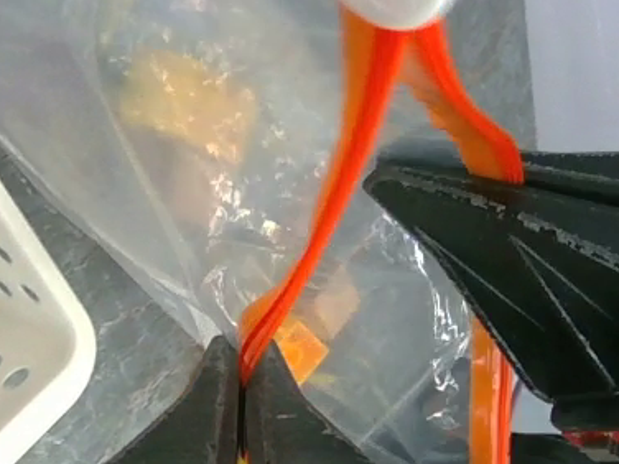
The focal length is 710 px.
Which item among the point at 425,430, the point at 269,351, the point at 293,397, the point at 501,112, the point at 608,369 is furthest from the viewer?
the point at 501,112

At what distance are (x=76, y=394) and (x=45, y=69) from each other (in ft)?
0.446

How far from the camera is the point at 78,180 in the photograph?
0.286m

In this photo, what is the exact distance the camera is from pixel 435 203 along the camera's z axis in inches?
6.95

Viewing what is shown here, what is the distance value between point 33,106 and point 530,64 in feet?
1.475

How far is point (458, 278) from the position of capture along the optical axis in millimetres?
192

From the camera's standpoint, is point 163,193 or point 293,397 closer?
point 293,397

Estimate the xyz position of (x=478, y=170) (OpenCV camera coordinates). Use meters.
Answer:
(0.039, -0.014, 0.172)

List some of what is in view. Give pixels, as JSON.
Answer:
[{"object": "orange zipper", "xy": [361, 162]}]

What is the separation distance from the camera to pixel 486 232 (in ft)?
0.577

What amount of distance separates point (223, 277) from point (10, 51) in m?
0.143

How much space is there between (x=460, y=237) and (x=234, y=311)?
0.624 feet

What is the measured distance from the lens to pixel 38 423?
0.625ft

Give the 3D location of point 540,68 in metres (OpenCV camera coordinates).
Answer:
(0.191, -0.136, 0.615)

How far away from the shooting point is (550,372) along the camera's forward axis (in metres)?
0.196

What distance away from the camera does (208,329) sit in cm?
34.7

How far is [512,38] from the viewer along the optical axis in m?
0.572
